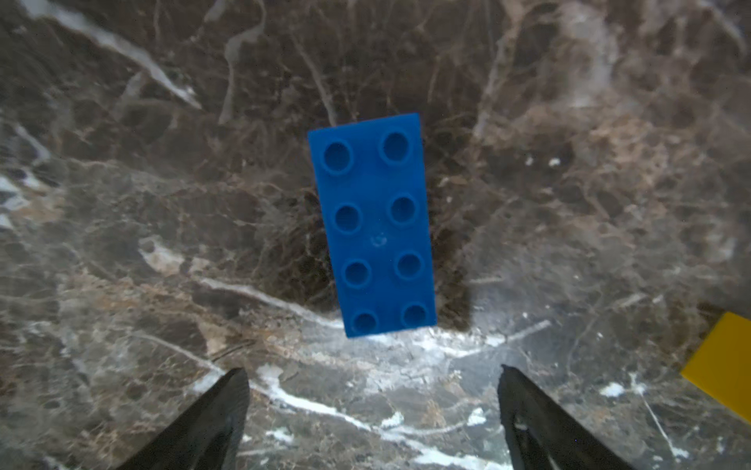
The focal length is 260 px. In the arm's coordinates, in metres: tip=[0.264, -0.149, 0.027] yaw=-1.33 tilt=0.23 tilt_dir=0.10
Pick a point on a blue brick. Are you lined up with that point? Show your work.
Blue brick: at (369, 165)
Where the gripper would land: (371, 349)
Gap right in the image ≈ -0.002 m
Gap up in the image ≈ 0.072 m
Image right, in the arm's axes = (cos(yaw), sin(yaw)) = (cos(-1.33), sin(-1.33)) = (0.238, -0.971)
Image up, in the arm's axes = (-sin(yaw), cos(yaw)) = (0.971, 0.238)
Move = gap right × image right + gap up × image up = -0.002 × (0.238, -0.971) + 0.072 × (0.971, 0.238) = (0.069, 0.019) m
Goal = tip + move = (0.264, -0.149) + (0.069, 0.019) = (0.333, -0.130) m
Distance to move = √(0.069² + 0.019²) = 0.072 m
Lined up (within 0.02 m)? 0.072 ≥ 0.02, so no
